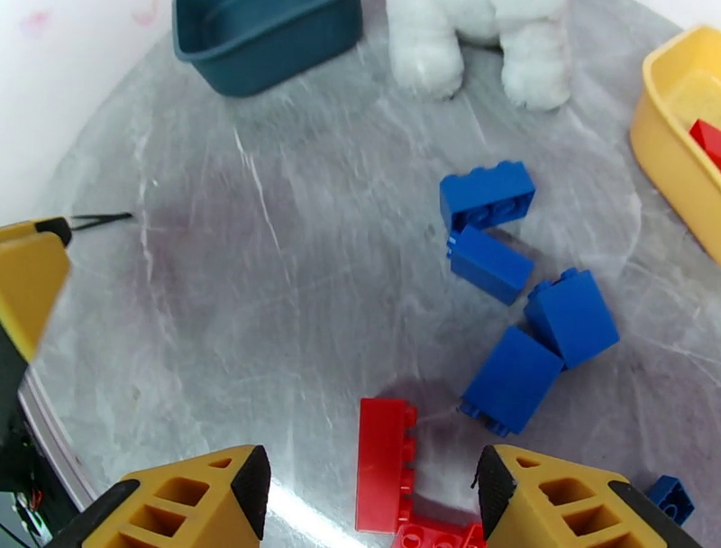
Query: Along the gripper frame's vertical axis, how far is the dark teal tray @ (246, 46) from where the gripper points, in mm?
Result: up by 127 mm
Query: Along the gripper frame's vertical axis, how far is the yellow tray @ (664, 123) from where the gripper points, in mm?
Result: up by 94 mm
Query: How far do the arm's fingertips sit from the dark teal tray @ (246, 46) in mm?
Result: 258 mm
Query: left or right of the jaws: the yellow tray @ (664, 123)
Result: right
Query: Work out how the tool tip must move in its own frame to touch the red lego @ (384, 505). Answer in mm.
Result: right by 4 mm; down by 70 mm; forward by 24 mm
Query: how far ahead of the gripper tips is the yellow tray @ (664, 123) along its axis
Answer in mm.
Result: 112 mm
